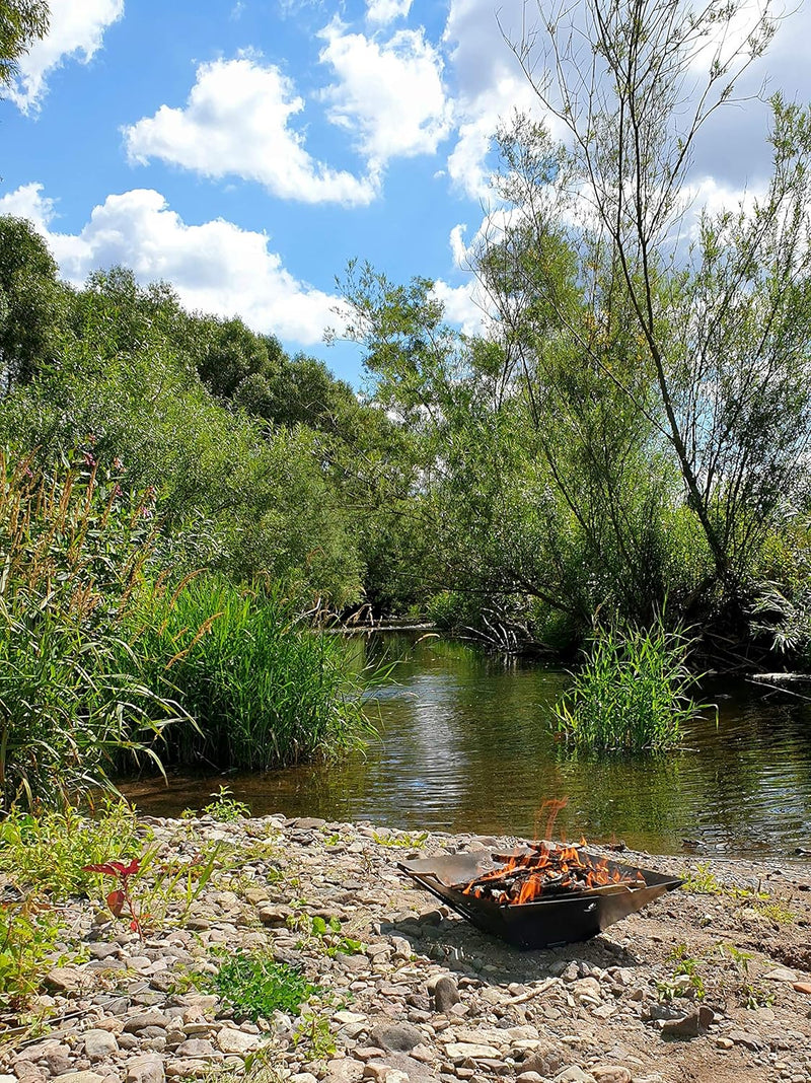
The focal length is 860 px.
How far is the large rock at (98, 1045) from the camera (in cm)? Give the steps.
Edge pixels: (83, 1045), (117, 1046)
Real size ≈ 10.3 cm
Apparent size = √((117 - 83)² + (1046 - 1045)²) = 34 px
Distance from the camera = focal length × real size / apparent size = 860 × 10.3 / 34 = 260.5 cm
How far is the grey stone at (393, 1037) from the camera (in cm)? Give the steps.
Edge pixels: (369, 1040), (423, 1037)
Real size ≈ 17.3 cm
Apparent size = √((423 - 369)² + (1040 - 1037)²) = 54 px
Distance from the camera = focal length × real size / apparent size = 860 × 17.3 / 54 = 275.5 cm
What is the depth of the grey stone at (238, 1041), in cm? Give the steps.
Edge pixels: (216, 1037), (259, 1044)
Real size ≈ 13.7 cm
Apparent size = √((259 - 216)² + (1044 - 1037)²) = 44 px
Distance from the camera = focal length × real size / apparent size = 860 × 13.7 / 44 = 267.8 cm
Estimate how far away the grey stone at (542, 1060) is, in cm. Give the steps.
Edge pixels: (522, 1062), (563, 1061)
Real size ≈ 12.9 cm
Apparent size = √((563 - 522)² + (1062 - 1061)²) = 41 px
Distance from the camera = focal length × real size / apparent size = 860 × 12.9 / 41 = 270.6 cm
